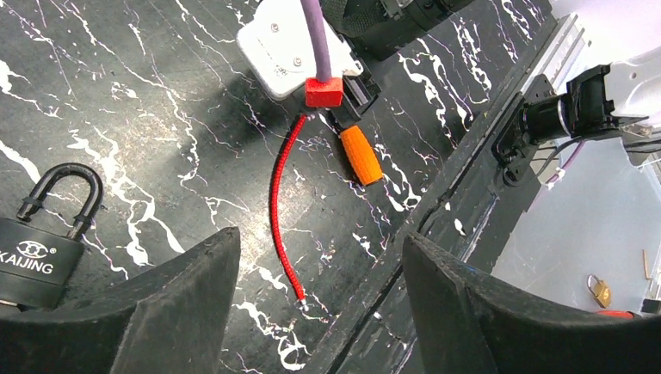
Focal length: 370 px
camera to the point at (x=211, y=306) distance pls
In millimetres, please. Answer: 113 mm
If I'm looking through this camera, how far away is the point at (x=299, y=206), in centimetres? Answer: 37.1 cm
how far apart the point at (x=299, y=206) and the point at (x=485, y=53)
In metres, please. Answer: 0.389 m
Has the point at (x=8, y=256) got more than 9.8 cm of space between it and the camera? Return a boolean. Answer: True
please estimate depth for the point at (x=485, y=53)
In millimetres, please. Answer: 557 mm
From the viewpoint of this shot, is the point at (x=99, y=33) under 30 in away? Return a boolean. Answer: True
